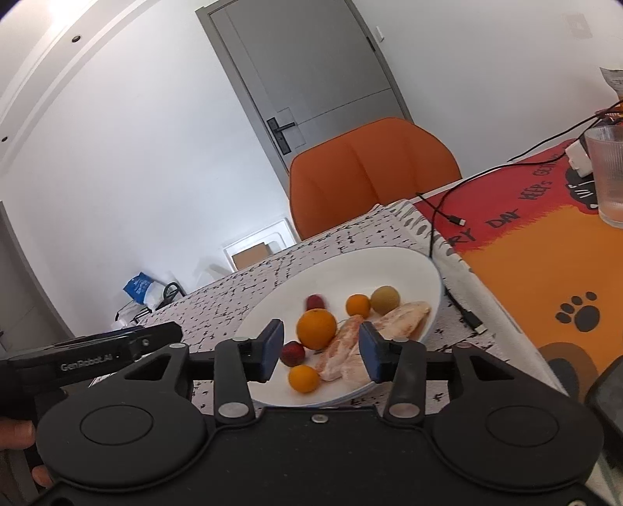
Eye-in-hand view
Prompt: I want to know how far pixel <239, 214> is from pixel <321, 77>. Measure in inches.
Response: 39.0 inches

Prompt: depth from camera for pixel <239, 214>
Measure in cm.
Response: 178.3 centimeters

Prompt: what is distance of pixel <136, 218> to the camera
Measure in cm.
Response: 175.3 centimeters

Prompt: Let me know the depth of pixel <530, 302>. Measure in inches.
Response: 7.7 inches

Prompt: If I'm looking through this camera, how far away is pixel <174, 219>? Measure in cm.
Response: 177.5 centimeters

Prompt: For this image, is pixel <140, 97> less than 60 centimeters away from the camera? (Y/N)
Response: N

